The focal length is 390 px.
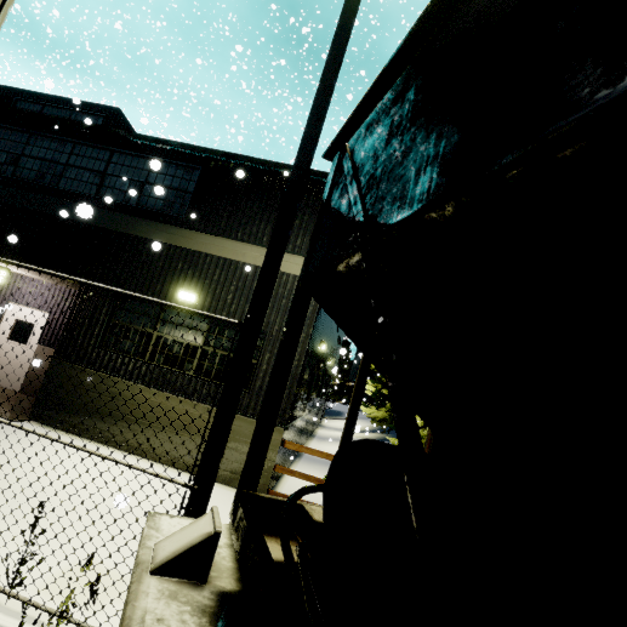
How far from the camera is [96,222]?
1004 centimetres

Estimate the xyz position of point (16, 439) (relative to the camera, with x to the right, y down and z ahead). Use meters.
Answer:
(-5.96, 2.52, 7.68)

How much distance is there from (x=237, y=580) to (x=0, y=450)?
7280 mm

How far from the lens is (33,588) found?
149 inches

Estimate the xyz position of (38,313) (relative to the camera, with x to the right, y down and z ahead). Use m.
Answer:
(-8.55, -0.02, 11.88)

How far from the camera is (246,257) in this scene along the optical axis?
9.53 metres

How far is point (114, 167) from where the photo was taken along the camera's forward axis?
34.4 feet

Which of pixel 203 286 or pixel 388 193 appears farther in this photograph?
pixel 203 286

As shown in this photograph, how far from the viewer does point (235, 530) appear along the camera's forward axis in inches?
95.1

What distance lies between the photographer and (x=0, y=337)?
11.8m

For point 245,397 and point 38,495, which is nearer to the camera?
point 38,495

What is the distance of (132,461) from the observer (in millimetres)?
8384

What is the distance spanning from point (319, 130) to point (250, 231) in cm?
507

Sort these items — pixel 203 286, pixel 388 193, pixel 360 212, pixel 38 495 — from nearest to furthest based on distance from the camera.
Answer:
pixel 388 193 → pixel 360 212 → pixel 38 495 → pixel 203 286

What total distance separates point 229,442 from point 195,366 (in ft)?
6.37

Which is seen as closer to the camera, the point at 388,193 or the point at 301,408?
the point at 388,193

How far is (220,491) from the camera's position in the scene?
809 cm

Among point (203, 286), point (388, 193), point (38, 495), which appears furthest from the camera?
point (203, 286)

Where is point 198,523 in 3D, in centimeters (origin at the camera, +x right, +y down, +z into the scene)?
(-62, 113, 209)

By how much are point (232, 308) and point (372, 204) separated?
772cm

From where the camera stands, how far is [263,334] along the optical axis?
9270mm

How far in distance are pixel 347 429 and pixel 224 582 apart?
132 cm

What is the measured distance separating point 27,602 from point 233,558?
2816 millimetres
